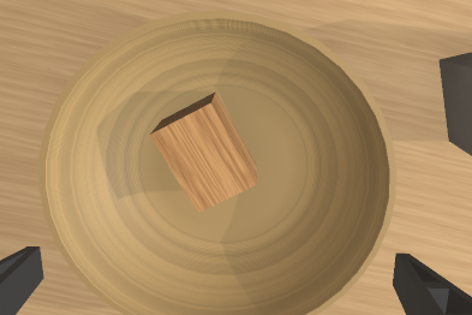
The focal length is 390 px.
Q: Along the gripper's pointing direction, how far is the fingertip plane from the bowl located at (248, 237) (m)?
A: To be level with the bowl located at (248, 237), the gripper must still advance 0.105 m.
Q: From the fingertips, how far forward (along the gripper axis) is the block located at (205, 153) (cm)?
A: Along the tool axis, the block located at (205, 153) sits beyond the tool tip by 7.9 cm.
